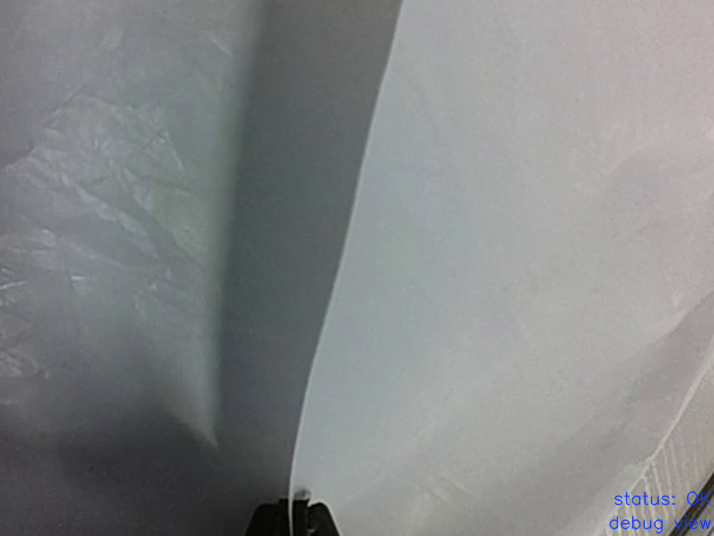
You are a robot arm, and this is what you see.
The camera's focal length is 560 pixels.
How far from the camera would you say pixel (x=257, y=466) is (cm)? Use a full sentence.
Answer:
The distance from the camera to pixel (x=257, y=466) comes out to 9 cm.
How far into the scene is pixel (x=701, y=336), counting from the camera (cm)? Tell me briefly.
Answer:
In camera coordinates, pixel (x=701, y=336) has a depth of 17 cm.
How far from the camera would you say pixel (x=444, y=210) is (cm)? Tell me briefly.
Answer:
In camera coordinates, pixel (x=444, y=210) has a depth of 10 cm.
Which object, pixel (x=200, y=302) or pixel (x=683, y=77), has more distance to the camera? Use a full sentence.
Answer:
Seen from the camera, of pixel (x=200, y=302) and pixel (x=683, y=77) the further one is pixel (x=683, y=77).
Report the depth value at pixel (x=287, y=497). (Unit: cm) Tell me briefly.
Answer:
From the lens, pixel (x=287, y=497) is about 10 cm away.
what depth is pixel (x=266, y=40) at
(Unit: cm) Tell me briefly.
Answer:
By my estimate, pixel (x=266, y=40) is 8 cm from the camera.
